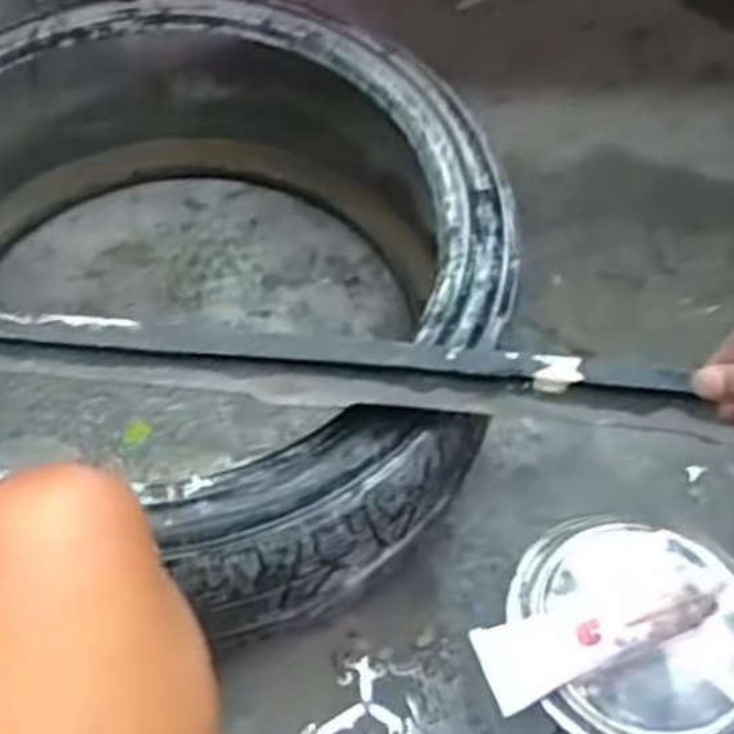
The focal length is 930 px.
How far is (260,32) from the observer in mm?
909

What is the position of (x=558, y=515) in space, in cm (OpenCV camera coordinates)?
(18.4, 14.2, 94.1)

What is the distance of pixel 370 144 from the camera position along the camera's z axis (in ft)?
3.449

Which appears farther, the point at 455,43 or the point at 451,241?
the point at 455,43

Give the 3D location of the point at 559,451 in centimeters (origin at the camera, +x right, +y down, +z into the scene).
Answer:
(18.6, 8.0, 94.0)

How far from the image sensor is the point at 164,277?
3.336 ft

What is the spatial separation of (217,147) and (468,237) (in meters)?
0.440

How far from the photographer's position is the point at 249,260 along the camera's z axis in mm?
1052

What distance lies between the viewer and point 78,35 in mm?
885

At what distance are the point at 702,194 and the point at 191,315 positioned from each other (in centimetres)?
62.0

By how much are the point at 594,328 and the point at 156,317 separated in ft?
1.600

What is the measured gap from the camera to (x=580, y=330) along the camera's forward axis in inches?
42.38

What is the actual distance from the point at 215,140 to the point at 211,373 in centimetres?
49.6

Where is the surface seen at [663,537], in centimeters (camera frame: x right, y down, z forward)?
(20.8, 11.8, 69.5)

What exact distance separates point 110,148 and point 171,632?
2.371ft

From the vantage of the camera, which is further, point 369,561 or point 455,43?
point 455,43

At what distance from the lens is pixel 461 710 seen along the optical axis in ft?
2.648

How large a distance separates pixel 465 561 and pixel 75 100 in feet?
2.113

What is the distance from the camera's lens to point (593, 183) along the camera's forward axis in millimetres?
1071

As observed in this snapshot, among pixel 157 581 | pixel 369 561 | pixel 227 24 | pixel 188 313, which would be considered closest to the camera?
pixel 157 581

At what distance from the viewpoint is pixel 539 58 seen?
1292 mm

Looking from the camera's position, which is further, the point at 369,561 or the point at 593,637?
the point at 369,561

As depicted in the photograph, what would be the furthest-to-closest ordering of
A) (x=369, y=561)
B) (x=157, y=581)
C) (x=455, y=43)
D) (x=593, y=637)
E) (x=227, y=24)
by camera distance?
(x=455, y=43) → (x=227, y=24) → (x=369, y=561) → (x=593, y=637) → (x=157, y=581)
